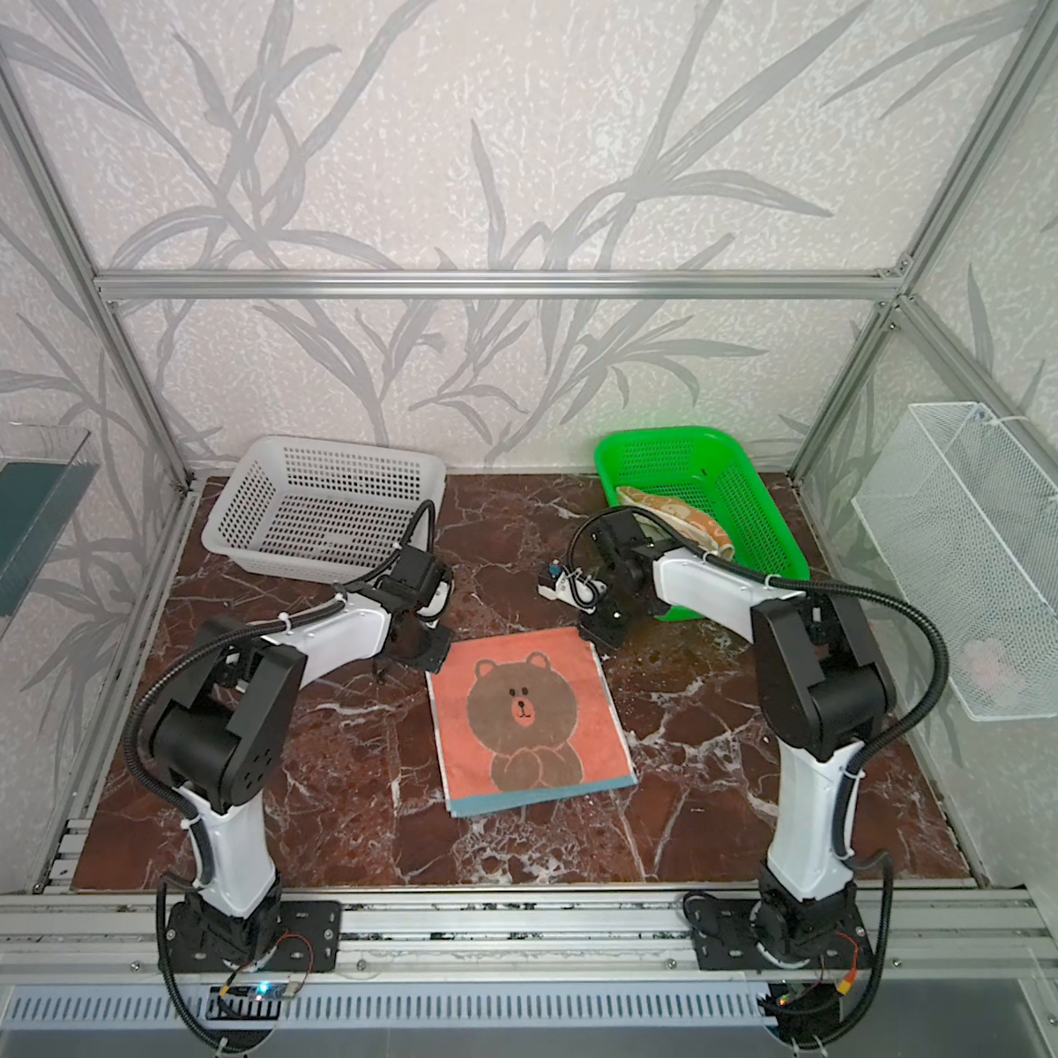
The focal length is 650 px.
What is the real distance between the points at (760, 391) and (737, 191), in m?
0.377
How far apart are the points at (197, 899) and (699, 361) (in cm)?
104.2
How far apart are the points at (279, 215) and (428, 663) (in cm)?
65.5
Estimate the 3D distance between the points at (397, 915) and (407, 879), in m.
0.040
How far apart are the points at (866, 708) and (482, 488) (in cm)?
77.0
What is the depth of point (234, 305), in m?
1.014
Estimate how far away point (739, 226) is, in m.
0.931
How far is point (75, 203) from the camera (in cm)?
88.4
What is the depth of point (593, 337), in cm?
106.9
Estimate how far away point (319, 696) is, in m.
0.951
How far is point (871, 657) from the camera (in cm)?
55.7
